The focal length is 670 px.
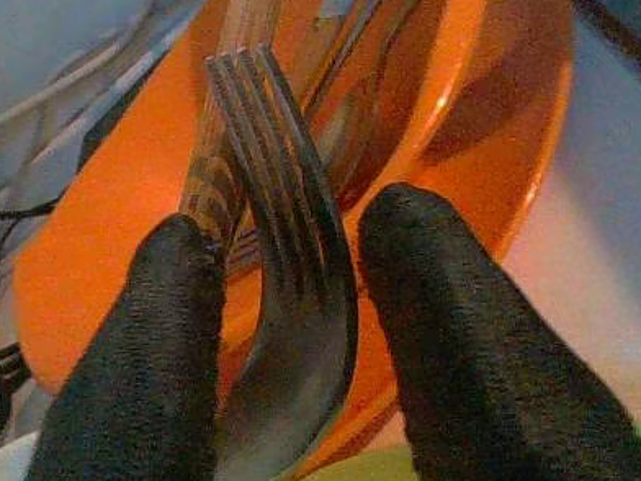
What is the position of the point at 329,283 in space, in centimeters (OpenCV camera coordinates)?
(0.1, 0.7, 10.4)

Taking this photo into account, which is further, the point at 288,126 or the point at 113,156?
the point at 113,156

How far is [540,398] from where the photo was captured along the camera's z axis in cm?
6.6

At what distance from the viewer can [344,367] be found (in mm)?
105

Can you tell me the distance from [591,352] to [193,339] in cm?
10.7

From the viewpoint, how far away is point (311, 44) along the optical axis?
0.666ft

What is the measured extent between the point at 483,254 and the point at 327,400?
0.127ft

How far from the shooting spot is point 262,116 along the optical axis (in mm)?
103

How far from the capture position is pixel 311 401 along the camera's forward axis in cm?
10.9

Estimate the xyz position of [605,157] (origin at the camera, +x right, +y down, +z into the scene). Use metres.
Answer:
(0.074, -0.022, 0.179)

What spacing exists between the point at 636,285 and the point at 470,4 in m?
0.07

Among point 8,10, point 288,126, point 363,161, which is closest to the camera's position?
point 288,126

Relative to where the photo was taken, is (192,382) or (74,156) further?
(74,156)

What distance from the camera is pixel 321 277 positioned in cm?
10.5

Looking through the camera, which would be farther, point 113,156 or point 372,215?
point 113,156

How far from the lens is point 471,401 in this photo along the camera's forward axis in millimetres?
70

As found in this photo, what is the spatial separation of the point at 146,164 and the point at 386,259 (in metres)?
0.20

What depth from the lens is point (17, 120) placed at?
0.42 meters

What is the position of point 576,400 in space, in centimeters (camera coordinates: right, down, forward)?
(2.4, 1.5, 6.6)

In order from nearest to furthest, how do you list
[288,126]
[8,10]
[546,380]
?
[546,380] → [288,126] → [8,10]

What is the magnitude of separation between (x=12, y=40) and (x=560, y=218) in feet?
1.15

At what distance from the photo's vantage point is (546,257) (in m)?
0.17

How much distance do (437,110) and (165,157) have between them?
0.16 meters
